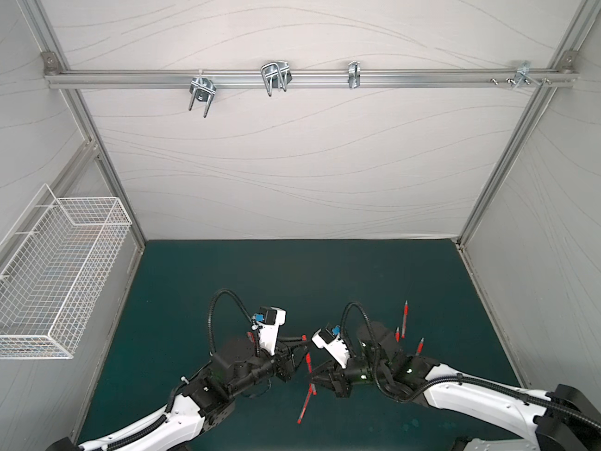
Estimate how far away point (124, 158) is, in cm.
100.8
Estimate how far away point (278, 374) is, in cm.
69.0
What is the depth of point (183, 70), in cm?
81.9
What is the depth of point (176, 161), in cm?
102.1
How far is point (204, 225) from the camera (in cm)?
121.5
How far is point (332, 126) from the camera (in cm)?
93.7
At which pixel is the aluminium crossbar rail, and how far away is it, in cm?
(53, 78), 78.7 cm
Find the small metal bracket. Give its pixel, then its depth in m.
(354, 80), 0.797 m
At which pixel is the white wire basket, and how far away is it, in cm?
(39, 292), 70.0 cm
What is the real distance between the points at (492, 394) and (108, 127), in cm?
108.6
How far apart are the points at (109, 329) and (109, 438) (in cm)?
66.9
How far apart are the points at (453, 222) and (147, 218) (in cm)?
109.0
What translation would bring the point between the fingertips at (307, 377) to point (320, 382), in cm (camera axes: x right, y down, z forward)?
2.8, 0.4, -1.9
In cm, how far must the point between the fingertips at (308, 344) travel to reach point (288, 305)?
11.2
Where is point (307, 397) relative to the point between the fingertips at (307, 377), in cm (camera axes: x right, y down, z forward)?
0.5, 7.9, 9.1
